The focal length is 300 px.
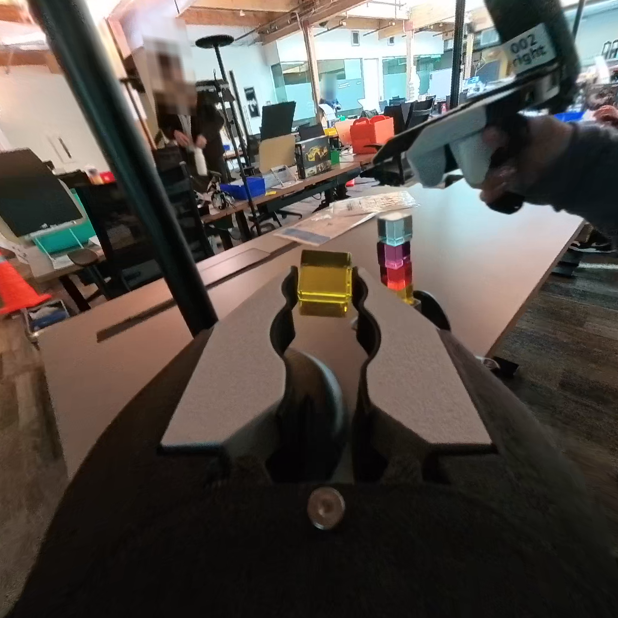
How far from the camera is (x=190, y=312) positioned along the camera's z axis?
283 millimetres

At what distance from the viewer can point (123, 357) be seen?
56.4 cm

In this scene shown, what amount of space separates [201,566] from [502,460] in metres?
0.057

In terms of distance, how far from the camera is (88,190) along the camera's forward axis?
1.185 m

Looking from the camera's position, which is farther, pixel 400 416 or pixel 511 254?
pixel 511 254

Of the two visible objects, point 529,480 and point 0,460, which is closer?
point 529,480

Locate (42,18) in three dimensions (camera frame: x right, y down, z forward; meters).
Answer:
(-0.147, -0.162, 0.175)

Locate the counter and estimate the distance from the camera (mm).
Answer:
(475, 253), 634 mm

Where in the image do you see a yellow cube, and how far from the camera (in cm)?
[324,284], 13.7 cm

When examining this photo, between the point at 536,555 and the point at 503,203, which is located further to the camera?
the point at 503,203

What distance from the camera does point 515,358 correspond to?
1397mm

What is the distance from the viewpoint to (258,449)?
0.069m

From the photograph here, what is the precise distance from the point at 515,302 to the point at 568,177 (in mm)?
271

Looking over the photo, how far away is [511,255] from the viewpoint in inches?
23.54

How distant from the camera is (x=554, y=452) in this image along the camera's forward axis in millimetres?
59

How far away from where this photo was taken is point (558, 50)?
0.231 meters

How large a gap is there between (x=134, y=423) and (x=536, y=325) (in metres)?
1.950

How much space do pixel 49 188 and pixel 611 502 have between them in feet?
8.634

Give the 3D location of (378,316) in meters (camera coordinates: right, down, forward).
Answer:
(0.024, 0.002, 0.100)
